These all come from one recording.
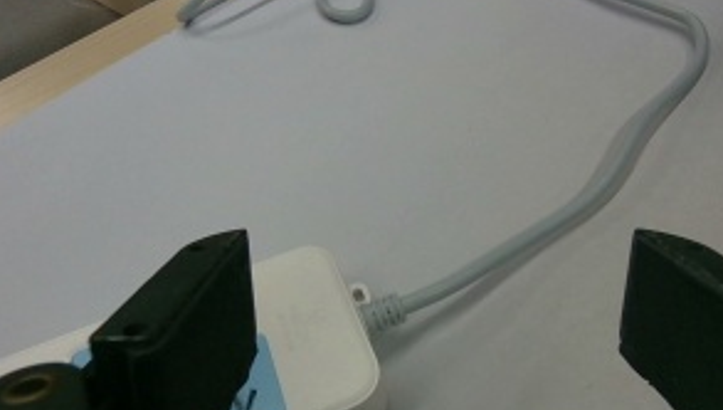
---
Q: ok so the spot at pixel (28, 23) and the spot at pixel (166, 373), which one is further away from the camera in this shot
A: spot at pixel (28, 23)
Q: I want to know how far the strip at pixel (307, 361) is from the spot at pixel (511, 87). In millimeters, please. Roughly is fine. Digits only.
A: 208
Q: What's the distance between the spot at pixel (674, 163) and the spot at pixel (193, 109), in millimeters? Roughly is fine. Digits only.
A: 272
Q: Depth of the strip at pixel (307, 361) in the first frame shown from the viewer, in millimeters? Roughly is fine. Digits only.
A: 182
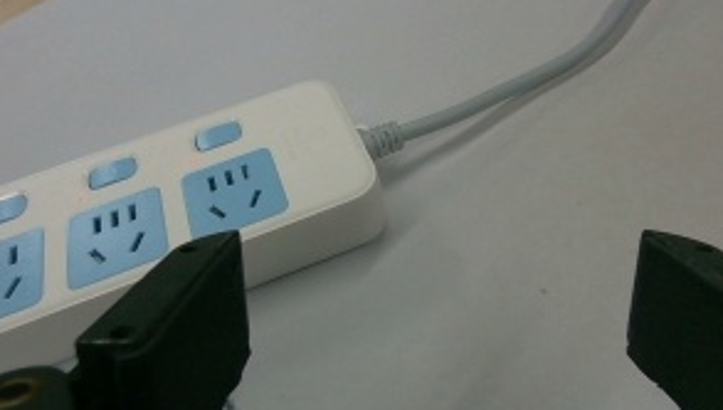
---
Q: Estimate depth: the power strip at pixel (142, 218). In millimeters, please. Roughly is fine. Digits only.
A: 192
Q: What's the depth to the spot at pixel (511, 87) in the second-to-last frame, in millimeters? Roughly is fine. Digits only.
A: 312
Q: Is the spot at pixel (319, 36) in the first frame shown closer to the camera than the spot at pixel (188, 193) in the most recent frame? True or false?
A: false
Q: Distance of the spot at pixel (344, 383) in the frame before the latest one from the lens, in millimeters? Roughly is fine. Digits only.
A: 175
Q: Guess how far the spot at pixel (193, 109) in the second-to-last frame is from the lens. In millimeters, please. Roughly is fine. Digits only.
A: 334
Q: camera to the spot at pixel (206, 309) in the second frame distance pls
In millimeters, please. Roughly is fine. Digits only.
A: 82
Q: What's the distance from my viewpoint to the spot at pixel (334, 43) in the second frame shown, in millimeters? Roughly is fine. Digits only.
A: 293
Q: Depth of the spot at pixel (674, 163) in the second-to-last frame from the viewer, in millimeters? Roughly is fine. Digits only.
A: 256
